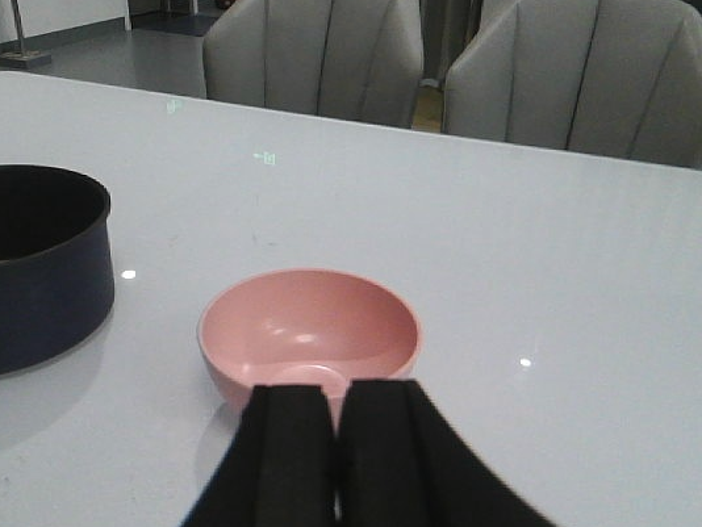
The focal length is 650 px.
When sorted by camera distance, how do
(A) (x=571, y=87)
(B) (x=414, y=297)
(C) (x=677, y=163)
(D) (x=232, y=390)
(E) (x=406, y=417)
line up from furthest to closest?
1. (A) (x=571, y=87)
2. (C) (x=677, y=163)
3. (B) (x=414, y=297)
4. (D) (x=232, y=390)
5. (E) (x=406, y=417)

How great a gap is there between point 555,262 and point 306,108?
0.95 metres

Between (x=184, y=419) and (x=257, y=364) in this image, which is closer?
(x=184, y=419)

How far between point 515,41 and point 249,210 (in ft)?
2.62

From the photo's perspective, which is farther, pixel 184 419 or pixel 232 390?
pixel 184 419

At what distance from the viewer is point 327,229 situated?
0.64 metres

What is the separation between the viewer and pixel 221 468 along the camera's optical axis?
0.310 ft

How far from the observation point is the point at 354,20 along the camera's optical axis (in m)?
1.35

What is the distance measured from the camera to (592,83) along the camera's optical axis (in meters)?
1.25

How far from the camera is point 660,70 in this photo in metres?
1.18

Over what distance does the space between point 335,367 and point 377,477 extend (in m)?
0.35

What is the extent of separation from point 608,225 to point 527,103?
65.0 cm

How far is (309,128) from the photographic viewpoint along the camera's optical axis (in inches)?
35.90

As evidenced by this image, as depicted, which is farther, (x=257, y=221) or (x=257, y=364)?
(x=257, y=221)

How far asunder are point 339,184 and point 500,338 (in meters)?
0.31

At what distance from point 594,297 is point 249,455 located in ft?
1.68

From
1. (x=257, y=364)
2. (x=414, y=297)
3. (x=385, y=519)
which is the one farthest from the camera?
(x=414, y=297)

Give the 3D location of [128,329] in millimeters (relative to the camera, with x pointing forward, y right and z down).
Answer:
(474, -165, 49)

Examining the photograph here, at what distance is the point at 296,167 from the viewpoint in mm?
780

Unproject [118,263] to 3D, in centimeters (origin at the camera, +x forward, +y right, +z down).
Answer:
(55.6, -20.2, 0.0)

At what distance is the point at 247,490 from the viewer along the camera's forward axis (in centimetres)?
8.8

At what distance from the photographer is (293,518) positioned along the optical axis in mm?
85

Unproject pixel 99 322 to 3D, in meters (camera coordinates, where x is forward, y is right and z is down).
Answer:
(0.469, -0.185, 0.043)
